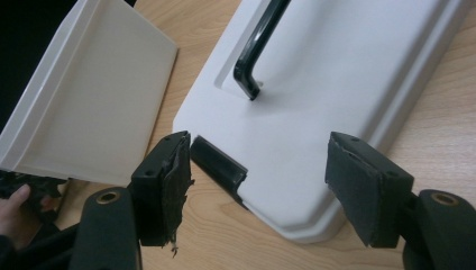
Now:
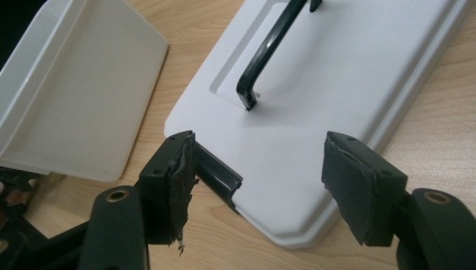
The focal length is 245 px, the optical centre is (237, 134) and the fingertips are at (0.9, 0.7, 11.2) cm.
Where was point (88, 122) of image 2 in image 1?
[101, 126]
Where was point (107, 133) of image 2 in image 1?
[120, 137]
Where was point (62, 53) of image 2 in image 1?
[73, 61]
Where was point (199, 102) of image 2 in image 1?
[205, 98]
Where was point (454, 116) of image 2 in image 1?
out of view
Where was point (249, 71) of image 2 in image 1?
[245, 55]
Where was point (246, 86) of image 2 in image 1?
[243, 71]
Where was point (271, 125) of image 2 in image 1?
[274, 113]
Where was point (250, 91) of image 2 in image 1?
[250, 78]
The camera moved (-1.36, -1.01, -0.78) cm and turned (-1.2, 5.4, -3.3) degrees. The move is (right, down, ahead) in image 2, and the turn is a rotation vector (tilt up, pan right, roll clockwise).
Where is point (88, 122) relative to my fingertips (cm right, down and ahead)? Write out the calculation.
Match in image 1: (101, 126)
Lens distortion: small
With the camera's turn undone = (101, 126) rotated by (1.2, -5.4, 3.3) degrees = (70, 111)
Disparity in x = 70 - 88 = -18 px
Pixels from centre = 70 - 237 = -167 px
Depth = (focal length * move right - pixels from centre * move ahead) / disparity = (245 * (-1.36) - (-167) * (-0.78)) / (-18) = (-333.2 - 130.26) / (-18) = -463.46 / (-18) = 25.7 cm
Right of the camera ~ -15.8 cm
Down from the camera ~ -1.3 cm
Offset = (right, down, depth) - fingertips = (-15.8, -1.3, 25.7) - (0.9, 0.7, 11.2) = (-16.7, -2.0, 14.5) cm
Would the fingertips close on that exact spot? no
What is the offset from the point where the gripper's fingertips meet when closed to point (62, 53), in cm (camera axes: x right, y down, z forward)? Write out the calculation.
Match in image 1: (73, 61)
Lens distortion: small
With the camera's turn undone = (73, 61) rotated by (1.2, -5.4, 3.3) degrees = (41, 39)
Disparity in x = 41 - 62 = -21 px
Pixels from centre = 41 - 237 = -196 px
Depth = (focal length * move right - pixels from centre * move ahead) / disparity = (245 * (-1.36) - (-196) * (-0.78)) / (-21) = (-333.2 - 152.88) / (-21) = -486.08 / (-21) = 23.1 cm
Right of the camera ~ -16.7 cm
Down from the camera ~ -7.7 cm
Offset = (right, down, depth) - fingertips = (-16.7, -7.7, 23.1) - (0.9, 0.7, 11.2) = (-17.6, -8.4, 11.9) cm
Would the fingertips close on that exact spot? no
